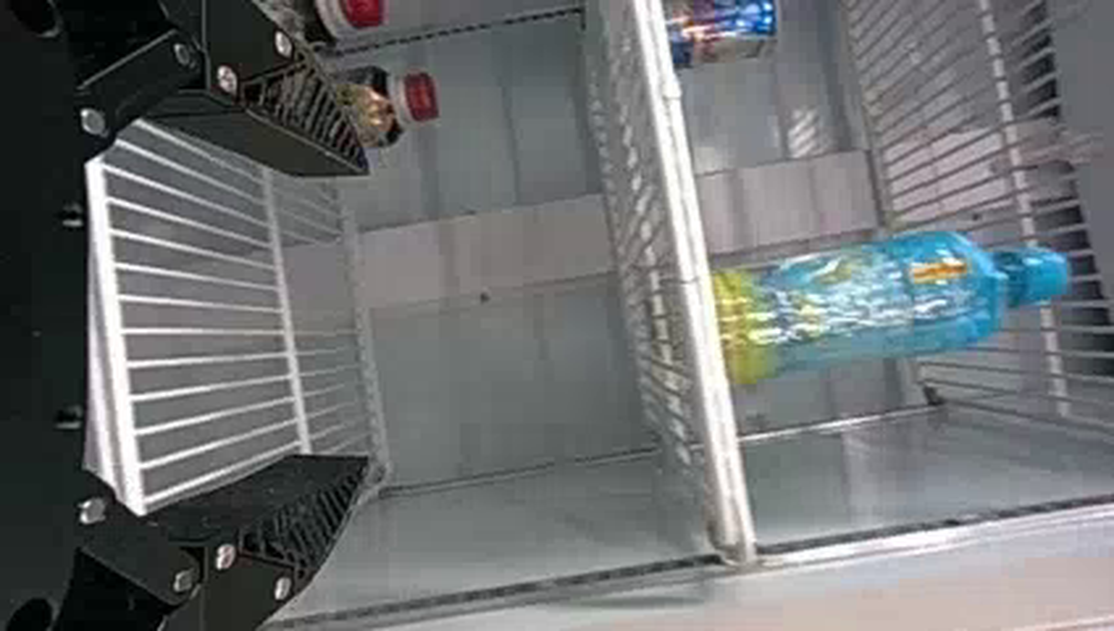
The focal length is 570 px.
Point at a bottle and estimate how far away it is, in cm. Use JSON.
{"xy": [907, 295], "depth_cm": 29.5}
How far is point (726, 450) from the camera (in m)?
0.260
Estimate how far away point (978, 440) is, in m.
0.434
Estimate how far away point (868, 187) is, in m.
0.590
